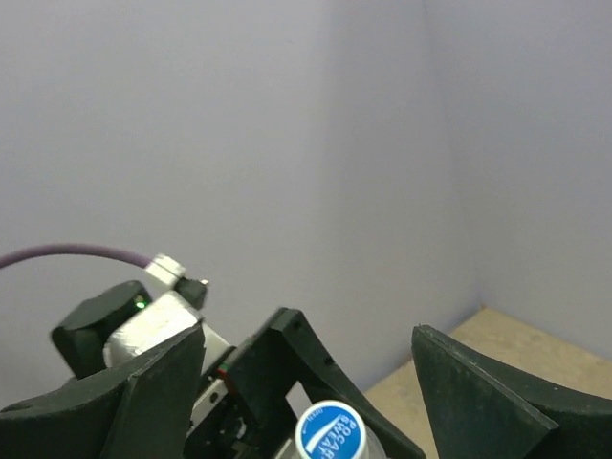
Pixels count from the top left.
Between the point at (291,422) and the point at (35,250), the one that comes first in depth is the point at (291,422).
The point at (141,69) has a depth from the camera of 0.623 metres.
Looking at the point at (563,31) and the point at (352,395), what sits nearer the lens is the point at (352,395).
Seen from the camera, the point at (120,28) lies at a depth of 0.603 metres.
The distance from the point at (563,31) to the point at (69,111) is 0.727 metres.
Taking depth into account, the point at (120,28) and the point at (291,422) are 0.588 metres apart.
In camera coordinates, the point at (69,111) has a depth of 0.597 metres.
